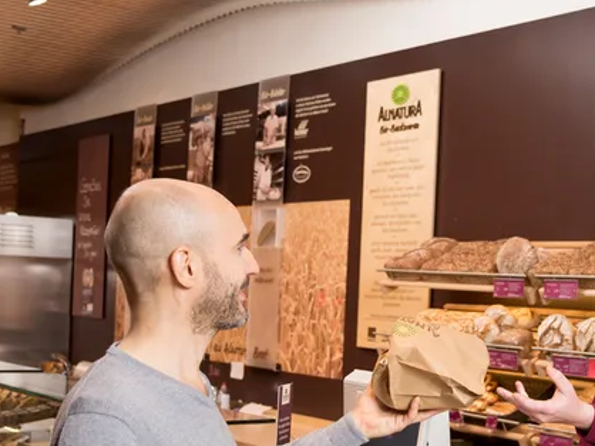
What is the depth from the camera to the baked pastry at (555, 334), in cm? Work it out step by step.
Opposite edges: (535, 335), (574, 335)
Actual span parallel to the image plane ≈ 15.2 cm
Span in the image = 574 − 535 = 39 px
Focal length ≈ 970 px
Distance = focal length × actual span ÷ span in the image = 970 × 15.2 ÷ 39 = 378.1 cm
